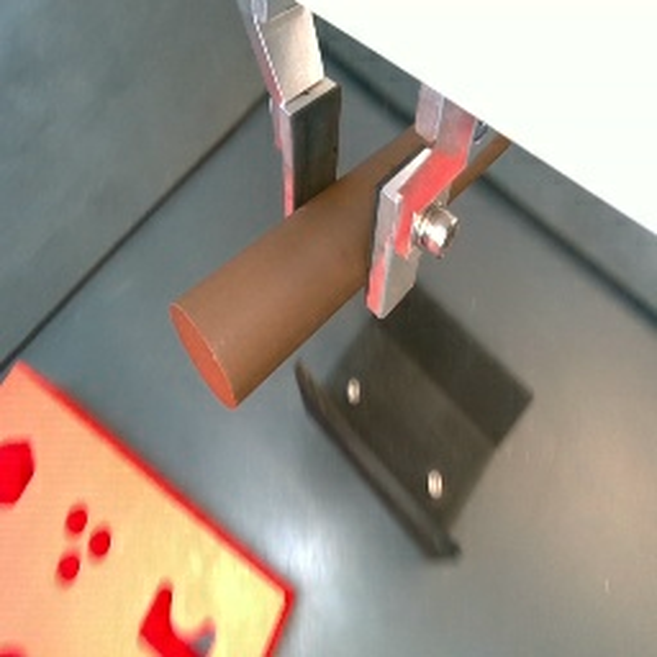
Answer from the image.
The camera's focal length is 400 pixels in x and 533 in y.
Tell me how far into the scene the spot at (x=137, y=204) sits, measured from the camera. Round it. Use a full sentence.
Measured from the camera, the spot at (x=137, y=204) is 37cm away.

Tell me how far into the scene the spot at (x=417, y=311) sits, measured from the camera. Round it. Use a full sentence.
Measured from the camera, the spot at (x=417, y=311) is 30cm away.

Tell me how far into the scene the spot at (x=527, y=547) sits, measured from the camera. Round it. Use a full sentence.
Measured from the camera, the spot at (x=527, y=547) is 27cm away.

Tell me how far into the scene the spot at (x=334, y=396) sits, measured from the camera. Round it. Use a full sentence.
Measured from the camera, the spot at (x=334, y=396) is 31cm away.

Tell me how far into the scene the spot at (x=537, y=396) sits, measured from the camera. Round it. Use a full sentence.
Measured from the camera, the spot at (x=537, y=396) is 30cm away.

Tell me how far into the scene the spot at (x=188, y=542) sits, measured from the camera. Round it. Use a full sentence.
Measured from the camera, the spot at (x=188, y=542) is 24cm away.

